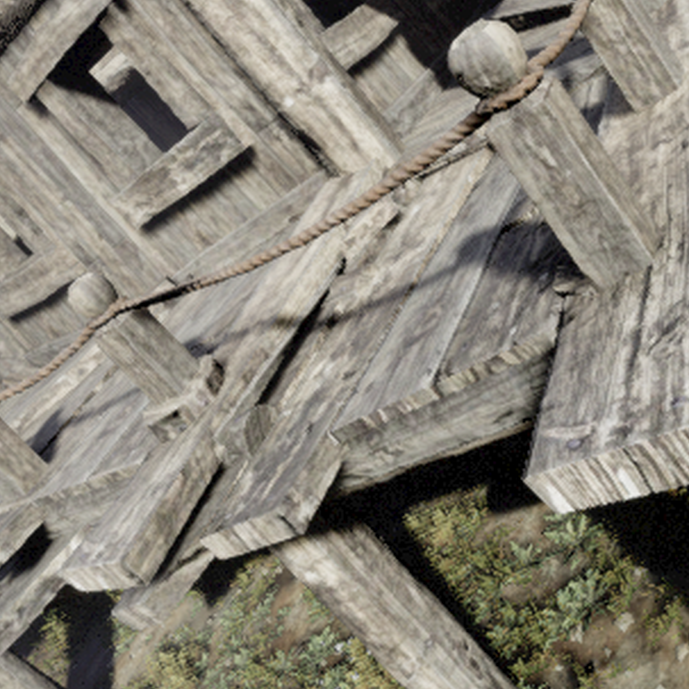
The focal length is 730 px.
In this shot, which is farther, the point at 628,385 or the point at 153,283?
the point at 153,283

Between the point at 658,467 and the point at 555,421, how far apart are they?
1.01 ft

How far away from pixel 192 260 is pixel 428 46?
2807 mm

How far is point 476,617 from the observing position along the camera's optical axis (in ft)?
16.4

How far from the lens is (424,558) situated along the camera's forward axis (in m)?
5.65

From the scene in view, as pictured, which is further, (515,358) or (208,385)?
(208,385)

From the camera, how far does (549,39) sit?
5.21 m

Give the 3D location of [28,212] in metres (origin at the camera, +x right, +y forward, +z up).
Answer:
(-2.70, 6.64, 1.18)

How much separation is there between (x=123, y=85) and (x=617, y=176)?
43.7ft

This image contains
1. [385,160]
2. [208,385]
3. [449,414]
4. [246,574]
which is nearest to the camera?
[449,414]

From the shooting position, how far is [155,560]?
9.52ft

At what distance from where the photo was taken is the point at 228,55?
15.4 ft

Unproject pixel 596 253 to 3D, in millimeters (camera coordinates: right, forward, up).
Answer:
(714, 1957, 259)

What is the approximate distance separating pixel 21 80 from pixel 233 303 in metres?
2.48

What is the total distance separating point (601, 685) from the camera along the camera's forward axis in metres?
4.07

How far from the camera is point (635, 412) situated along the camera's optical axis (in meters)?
1.53

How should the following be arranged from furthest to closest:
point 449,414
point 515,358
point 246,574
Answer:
point 246,574 > point 449,414 > point 515,358

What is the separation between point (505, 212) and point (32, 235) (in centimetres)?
483

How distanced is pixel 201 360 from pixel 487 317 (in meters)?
1.67

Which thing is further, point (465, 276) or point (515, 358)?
point (465, 276)

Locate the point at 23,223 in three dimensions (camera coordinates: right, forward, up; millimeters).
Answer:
(-2722, 6624, 1082)

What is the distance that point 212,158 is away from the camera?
17.0 feet

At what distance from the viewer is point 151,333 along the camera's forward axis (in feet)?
11.4
